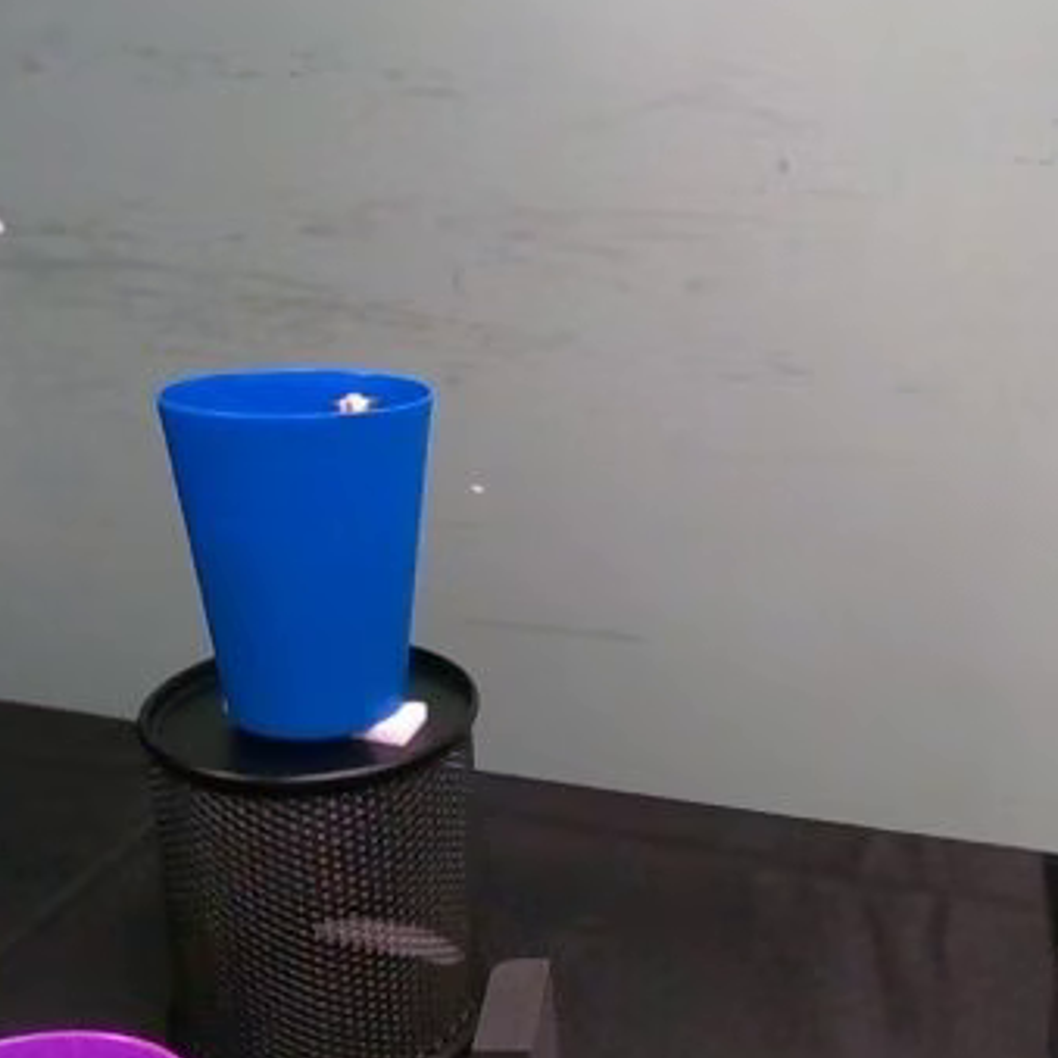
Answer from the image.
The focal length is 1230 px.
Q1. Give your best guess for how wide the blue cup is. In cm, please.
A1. 5.0

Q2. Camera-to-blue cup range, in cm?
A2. 26.3

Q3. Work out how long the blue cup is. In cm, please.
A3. 9.5

